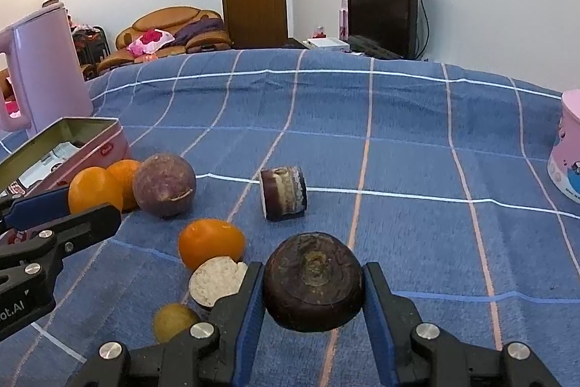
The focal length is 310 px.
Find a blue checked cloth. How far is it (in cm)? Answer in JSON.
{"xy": [422, 162], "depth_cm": 27.2}
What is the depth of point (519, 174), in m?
0.25
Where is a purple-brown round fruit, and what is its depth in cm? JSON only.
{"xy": [165, 182], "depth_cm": 20.1}
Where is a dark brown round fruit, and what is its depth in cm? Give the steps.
Pixel: (312, 276)
Endpoints: (310, 232), (315, 331)
Apparent size = sqrt((315 - 310)^2 + (331 - 232)^2) = 99 px
True size: about 3.6 cm
Depth = focal length * true size / apparent size = 310 * 3.6 / 99 = 11.3 cm
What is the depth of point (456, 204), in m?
0.22
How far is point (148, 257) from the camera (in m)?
0.19
